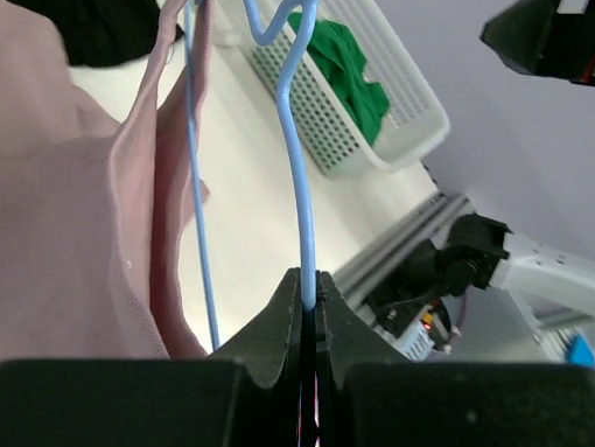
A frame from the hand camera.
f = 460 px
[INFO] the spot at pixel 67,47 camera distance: 0.45 m.
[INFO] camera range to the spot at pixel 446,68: 0.82 m.
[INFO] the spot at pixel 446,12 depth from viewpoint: 0.79 m.
